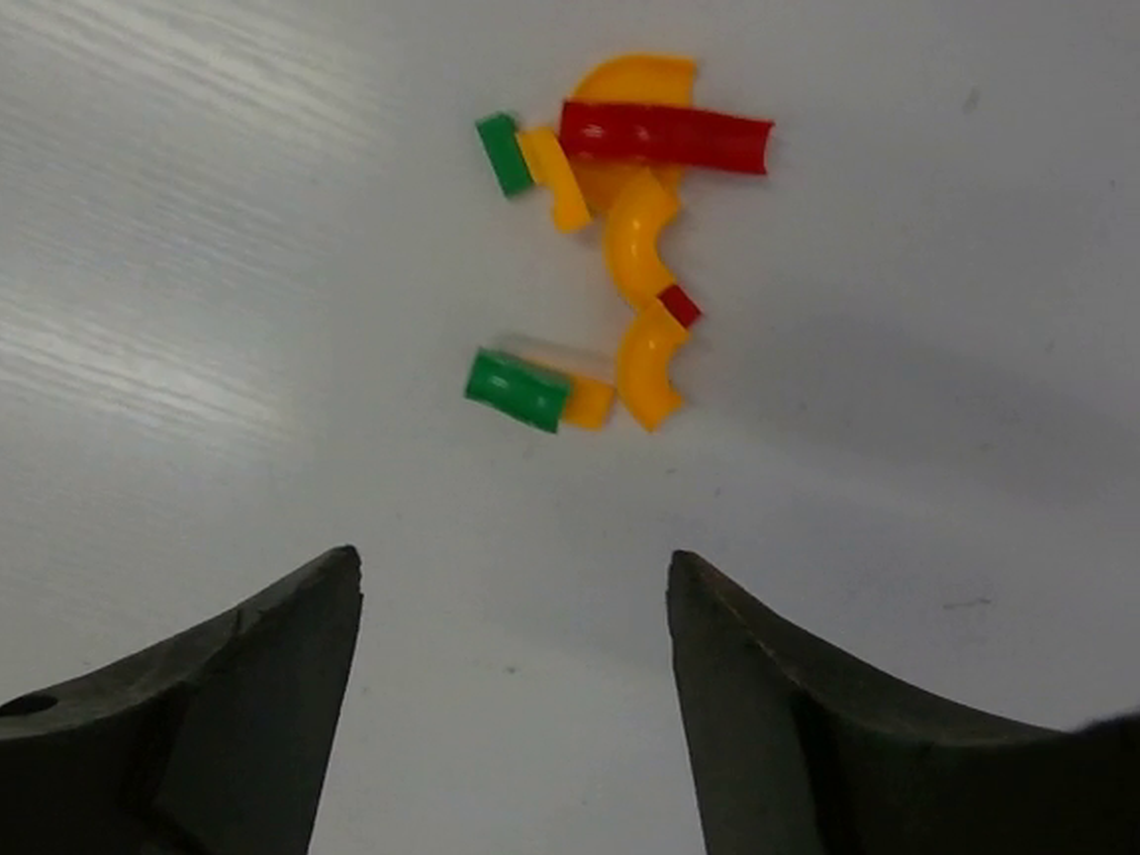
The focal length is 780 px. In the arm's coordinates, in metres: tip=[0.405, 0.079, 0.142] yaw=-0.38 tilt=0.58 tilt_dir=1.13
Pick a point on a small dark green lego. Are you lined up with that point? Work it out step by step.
Small dark green lego: at (497, 129)
Where the gripper would land: (512, 417)
Offset right in the picture ≈ -0.004 m
Offset up in the picture ≈ 0.092 m
Picture right, in the arm's axes = (cos(yaw), sin(yaw)) = (cos(-0.38), sin(-0.38)) = (0.929, -0.371)
Picture up, in the arm's axes = (-sin(yaw), cos(yaw)) = (0.371, 0.929)
Move = offset right * picture right + offset up * picture up = -0.004 * (0.929, -0.371) + 0.092 * (0.371, 0.929) = (0.030, 0.087) m
Goal = tip + move = (0.405, 0.079) + (0.030, 0.087) = (0.435, 0.166) m
Length of the move = sqrt(0.030^2 + 0.087^2) = 0.092 m
Lined up (within 0.02 m)? 0.092 >= 0.02, so no
